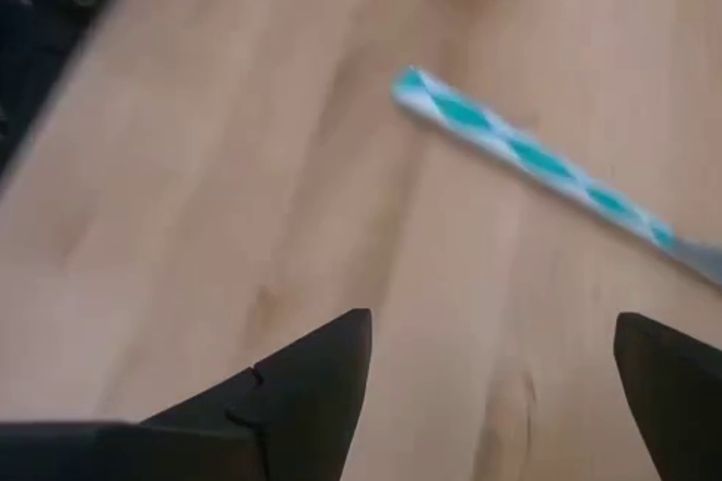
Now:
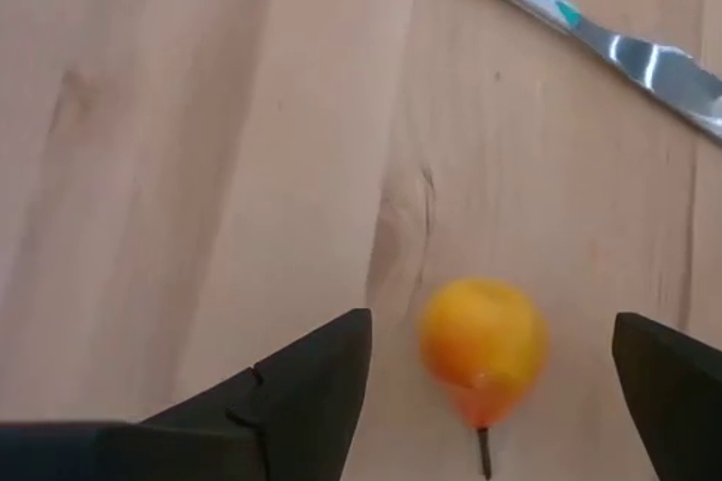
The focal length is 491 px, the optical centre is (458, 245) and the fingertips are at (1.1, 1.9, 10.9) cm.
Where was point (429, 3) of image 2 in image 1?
[535, 228]
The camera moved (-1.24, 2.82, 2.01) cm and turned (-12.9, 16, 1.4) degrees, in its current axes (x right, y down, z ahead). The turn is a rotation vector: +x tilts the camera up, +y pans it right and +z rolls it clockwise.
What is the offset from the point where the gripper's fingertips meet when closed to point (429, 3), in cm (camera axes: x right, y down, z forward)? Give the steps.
Same point in image 1: (535, 228)
Lens distortion: small
With the camera's turn undone = (535, 228) rotated by (12.9, -16, -1.4) degrees = (395, 114)
Disparity in y = 114 - 3 = 111 px
Pixels from centre = 114 - 245 = -131 px
Depth = (focal length · move down - pixels from centre · move ahead) / disparity = (491 · 2.82 - (-131) · 2.01) / 111 = (1384.62 - (-263.31)) / 111 = 1647.93 / 111 = 14.8 cm
Right of the camera = (x - centre x) · depth / focal length = (429 - 458) · 14.8 / 491 = -0.9 cm
Down from the camera = (y - centre y) · depth / focal length = (3 - 245) · 14.8 / 491 = -7.3 cm
Offset = (right, down, depth) - fingertips = (-0.9, -7.3, 14.8) - (1.1, 1.9, 10.9) = (-2.0, -9.2, 3.9) cm
If I closed now, would that point be between the fingertips? no
